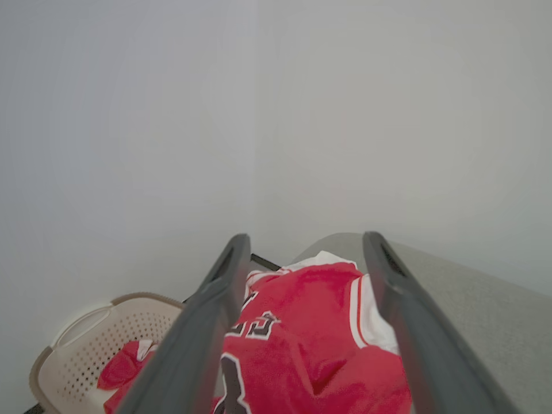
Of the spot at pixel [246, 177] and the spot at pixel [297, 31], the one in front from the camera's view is the spot at pixel [297, 31].
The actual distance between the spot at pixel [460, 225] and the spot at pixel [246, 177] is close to 49.4 cm.
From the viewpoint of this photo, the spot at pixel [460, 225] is 48.9 cm away.
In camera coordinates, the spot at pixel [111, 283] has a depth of 56.1 cm.
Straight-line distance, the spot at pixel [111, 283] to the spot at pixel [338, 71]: 58.2 cm.
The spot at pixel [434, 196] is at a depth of 49.6 cm.
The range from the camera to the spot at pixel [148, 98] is 49.2 cm.
